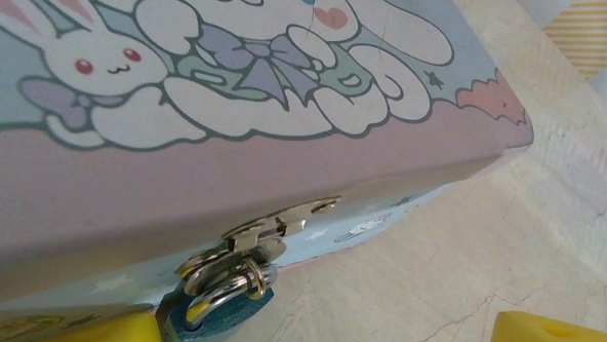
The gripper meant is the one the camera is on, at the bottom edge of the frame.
sideways offset of the shiny silver clasp at [277, 227] from fingertips (m) = left by 0.009
claw alignment to the blue cartoon box at [308, 88] (m) = left by 0.003; up by 0.057
range to the padlock at [220, 303] from gripper tips (m) = 0.027
